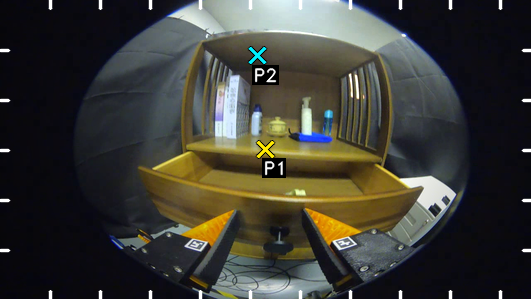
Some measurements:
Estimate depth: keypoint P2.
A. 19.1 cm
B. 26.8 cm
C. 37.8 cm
C.
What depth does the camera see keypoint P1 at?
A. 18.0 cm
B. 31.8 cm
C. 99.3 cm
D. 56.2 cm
B.
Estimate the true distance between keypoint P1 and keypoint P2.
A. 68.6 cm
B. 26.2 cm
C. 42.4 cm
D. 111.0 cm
C.
